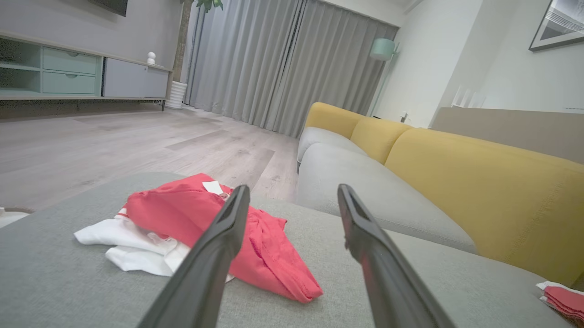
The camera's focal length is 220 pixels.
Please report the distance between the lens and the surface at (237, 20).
327 centimeters
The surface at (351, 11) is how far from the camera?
316 centimeters
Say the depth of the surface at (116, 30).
204 centimeters
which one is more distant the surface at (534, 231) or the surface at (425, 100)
the surface at (425, 100)
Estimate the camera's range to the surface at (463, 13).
174 centimeters
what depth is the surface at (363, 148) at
219 centimeters
